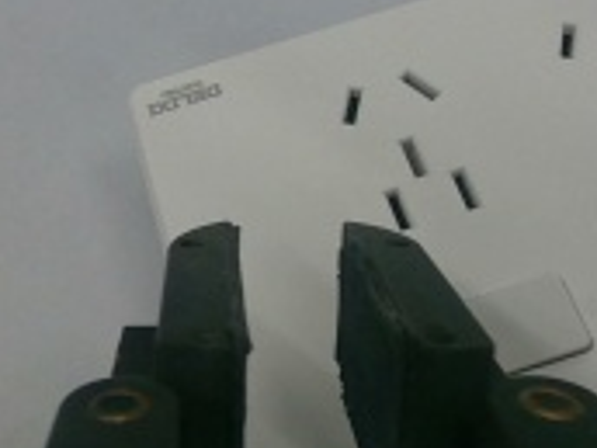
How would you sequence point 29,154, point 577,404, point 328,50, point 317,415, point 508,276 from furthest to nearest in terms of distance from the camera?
point 29,154
point 328,50
point 508,276
point 317,415
point 577,404

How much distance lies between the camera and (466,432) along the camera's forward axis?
0.253 ft

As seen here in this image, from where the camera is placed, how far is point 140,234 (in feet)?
0.551

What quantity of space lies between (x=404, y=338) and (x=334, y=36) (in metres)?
0.095

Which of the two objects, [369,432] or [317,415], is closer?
[369,432]

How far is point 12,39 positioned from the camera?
7.52 inches

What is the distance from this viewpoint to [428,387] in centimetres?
7.6

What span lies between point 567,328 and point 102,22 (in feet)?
0.437

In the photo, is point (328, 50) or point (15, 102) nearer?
point (328, 50)

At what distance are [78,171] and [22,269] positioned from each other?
0.027 meters

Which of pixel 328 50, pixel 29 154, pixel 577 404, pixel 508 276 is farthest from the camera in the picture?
pixel 29 154

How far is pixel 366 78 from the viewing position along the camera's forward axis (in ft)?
0.504

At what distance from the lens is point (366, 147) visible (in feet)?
0.483

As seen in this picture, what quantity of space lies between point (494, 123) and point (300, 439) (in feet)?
0.245

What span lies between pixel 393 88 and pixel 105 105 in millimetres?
72

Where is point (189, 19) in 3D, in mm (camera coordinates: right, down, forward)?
(-28, -52, 192)

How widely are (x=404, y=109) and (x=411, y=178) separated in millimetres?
15

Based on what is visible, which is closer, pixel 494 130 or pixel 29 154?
pixel 494 130

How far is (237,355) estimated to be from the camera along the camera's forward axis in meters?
0.075

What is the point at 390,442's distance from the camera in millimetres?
79

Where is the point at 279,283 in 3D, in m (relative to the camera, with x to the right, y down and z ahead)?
(-0.004, 0.011, 0.137)

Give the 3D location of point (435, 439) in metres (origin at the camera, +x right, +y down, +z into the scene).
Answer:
(0.014, 0.022, 0.077)

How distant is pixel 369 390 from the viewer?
0.087 m
